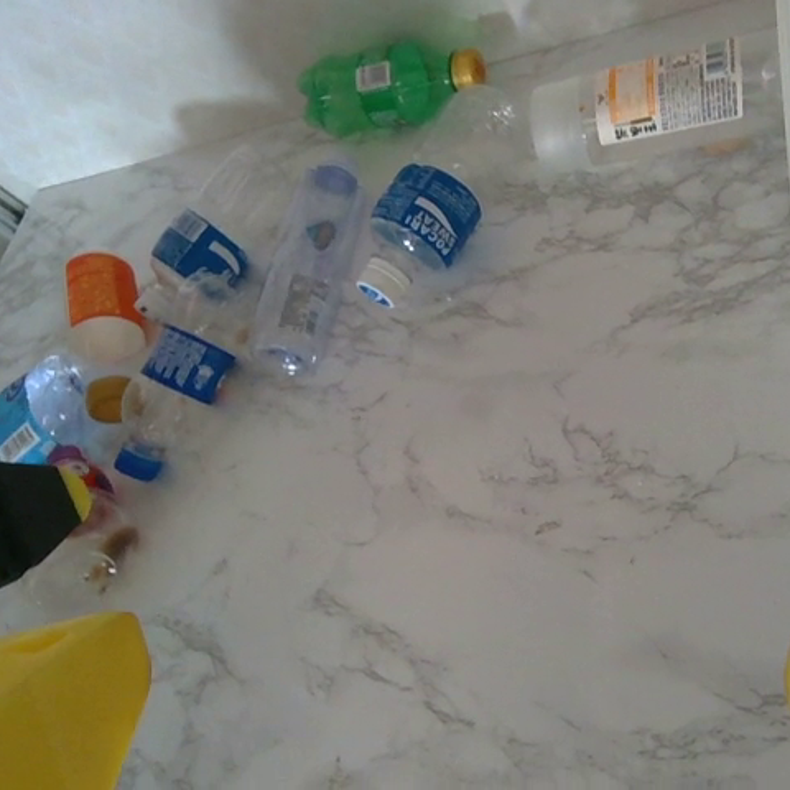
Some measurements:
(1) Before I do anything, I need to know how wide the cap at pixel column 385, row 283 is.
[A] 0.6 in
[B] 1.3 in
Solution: B
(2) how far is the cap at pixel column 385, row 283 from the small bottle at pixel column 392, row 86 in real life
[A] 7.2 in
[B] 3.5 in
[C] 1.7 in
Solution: A
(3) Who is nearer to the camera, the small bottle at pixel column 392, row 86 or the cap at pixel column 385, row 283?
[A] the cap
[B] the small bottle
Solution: A
